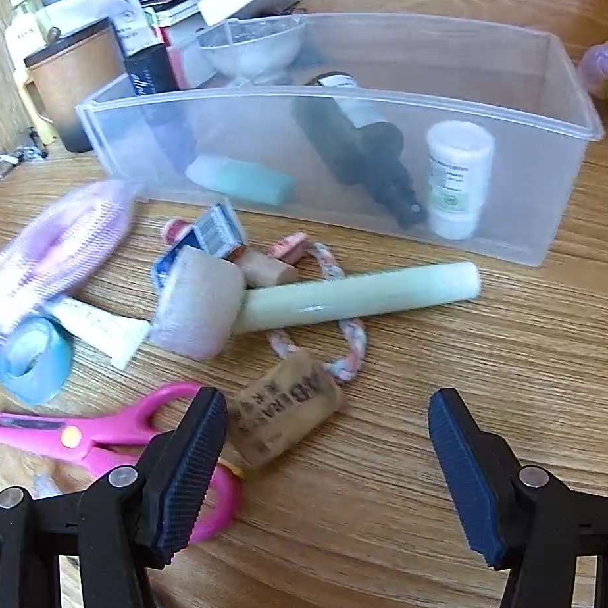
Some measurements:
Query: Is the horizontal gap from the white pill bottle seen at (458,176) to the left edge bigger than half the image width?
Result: yes
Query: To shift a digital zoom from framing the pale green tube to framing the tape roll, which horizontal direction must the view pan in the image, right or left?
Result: left
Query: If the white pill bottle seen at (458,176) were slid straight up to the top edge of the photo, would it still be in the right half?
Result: yes
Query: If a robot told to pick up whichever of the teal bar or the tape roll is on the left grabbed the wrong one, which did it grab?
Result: the teal bar
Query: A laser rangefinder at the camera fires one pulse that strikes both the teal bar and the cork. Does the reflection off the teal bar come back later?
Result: yes
